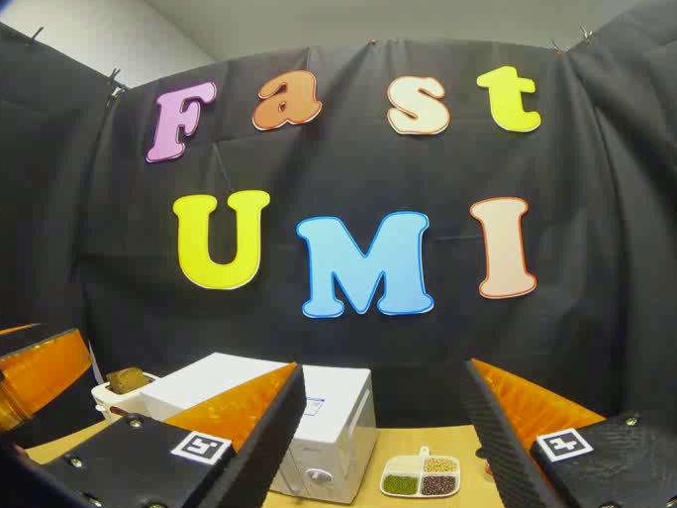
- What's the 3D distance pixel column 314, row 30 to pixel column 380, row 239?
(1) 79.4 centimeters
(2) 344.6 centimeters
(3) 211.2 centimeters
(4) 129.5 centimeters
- (3) 211.2 centimeters
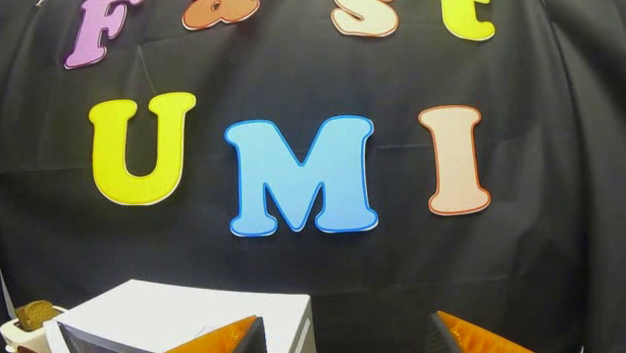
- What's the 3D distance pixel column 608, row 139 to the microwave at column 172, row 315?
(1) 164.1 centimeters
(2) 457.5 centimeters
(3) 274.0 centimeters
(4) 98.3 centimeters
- (4) 98.3 centimeters
